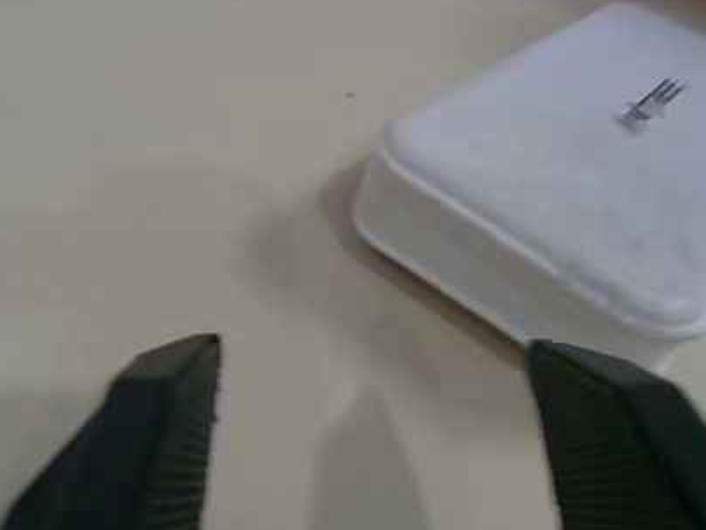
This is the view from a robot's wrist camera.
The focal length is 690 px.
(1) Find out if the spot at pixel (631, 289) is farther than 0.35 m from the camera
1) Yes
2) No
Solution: 2
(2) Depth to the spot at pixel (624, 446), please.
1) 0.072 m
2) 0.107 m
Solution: 1
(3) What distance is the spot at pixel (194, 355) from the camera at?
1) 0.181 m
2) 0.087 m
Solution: 2
